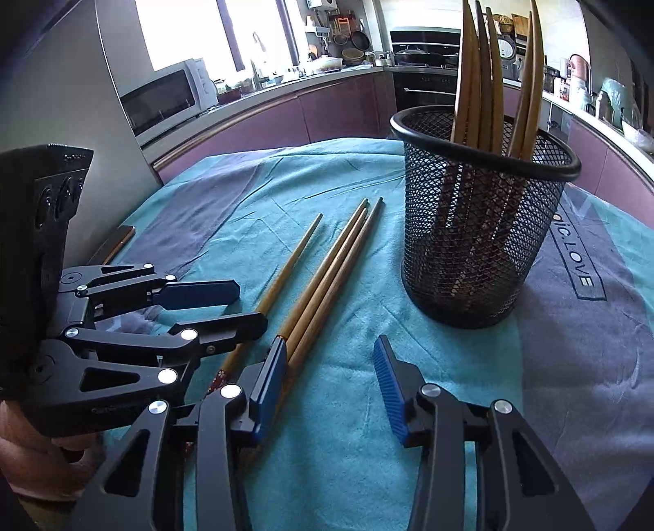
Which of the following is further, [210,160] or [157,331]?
[210,160]

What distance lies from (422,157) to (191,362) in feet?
0.408

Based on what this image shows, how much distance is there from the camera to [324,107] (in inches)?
42.42

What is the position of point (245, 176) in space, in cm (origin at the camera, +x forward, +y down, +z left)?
(29.2, -13.7, 10.8)

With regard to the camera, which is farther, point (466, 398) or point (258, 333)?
point (258, 333)

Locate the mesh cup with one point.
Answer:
(482, 229)

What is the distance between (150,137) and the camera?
0.568 m

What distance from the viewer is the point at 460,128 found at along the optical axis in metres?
0.101

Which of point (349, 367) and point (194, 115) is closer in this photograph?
point (349, 367)

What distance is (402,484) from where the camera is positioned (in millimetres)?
80

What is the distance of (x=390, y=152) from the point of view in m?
0.264

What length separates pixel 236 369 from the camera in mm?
133

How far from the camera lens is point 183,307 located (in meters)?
0.143

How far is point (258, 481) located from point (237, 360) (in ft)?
0.232

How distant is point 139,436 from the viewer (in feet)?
0.158

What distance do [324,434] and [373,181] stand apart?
22.5cm

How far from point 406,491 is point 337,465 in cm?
3.4

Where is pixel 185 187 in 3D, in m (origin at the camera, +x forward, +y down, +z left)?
(0.333, -0.153, 0.228)
